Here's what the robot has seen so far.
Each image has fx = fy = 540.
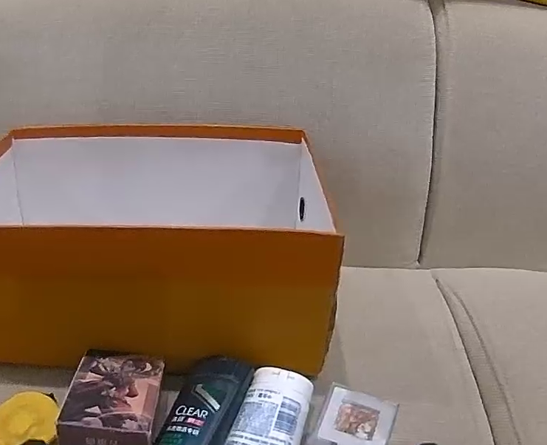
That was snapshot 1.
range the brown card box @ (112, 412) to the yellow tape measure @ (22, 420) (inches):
2.8
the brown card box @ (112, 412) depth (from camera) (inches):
11.6
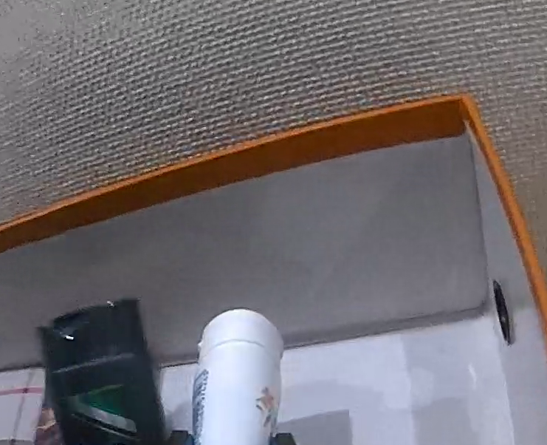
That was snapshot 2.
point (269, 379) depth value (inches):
5.0
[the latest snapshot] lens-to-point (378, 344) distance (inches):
8.8
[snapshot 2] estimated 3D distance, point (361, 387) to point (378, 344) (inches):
0.8
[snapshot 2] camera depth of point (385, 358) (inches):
8.6
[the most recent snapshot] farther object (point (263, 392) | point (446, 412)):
point (446, 412)
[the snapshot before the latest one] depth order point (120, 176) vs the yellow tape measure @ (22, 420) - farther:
point (120, 176)
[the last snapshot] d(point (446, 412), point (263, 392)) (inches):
4.1
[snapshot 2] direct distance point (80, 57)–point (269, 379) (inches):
4.3
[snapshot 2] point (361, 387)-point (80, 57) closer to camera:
point (80, 57)
